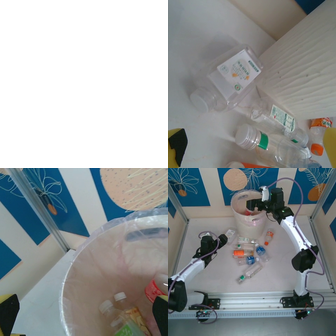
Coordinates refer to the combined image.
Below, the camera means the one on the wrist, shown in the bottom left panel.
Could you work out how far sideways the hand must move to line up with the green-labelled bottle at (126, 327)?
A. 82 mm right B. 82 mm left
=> A
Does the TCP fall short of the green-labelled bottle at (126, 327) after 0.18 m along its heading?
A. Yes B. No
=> B
